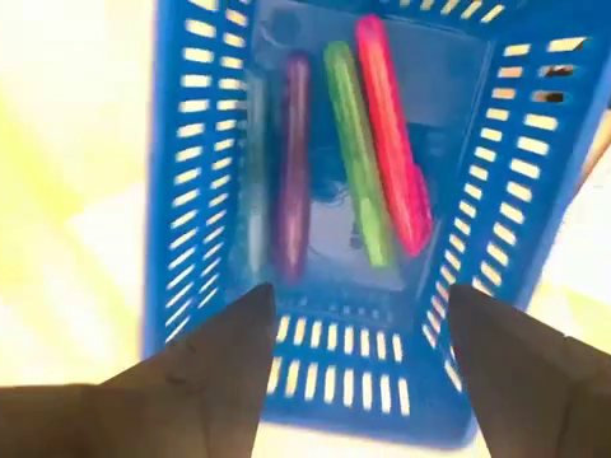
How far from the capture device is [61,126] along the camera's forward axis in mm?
170

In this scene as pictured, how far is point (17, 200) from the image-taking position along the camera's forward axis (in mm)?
182

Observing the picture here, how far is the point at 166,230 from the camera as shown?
0.122m

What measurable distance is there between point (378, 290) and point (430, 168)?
57mm

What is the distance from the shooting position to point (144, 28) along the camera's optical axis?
155 millimetres

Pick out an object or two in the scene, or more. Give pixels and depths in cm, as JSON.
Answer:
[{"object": "purple marker", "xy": [292, 166], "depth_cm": 16.1}, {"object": "blue bin", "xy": [519, 152], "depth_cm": 12.6}, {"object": "green marker", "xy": [354, 152], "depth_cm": 15.7}, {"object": "pink marker", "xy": [392, 140], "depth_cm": 15.2}]

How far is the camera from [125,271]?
18.9cm

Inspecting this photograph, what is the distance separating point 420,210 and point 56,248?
6.29 inches

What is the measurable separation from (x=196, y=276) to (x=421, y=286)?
0.094 meters

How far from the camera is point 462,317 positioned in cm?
9.2

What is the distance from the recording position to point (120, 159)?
0.566 feet

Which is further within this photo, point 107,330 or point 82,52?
point 107,330

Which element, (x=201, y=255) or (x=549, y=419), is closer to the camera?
(x=549, y=419)

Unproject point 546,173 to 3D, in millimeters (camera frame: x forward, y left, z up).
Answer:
(113, -68, 16)

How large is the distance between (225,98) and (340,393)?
0.369ft

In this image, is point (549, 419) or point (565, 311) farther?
point (565, 311)

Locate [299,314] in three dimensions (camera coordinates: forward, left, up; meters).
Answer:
(0.184, 0.002, -0.038)

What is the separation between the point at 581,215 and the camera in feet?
0.536
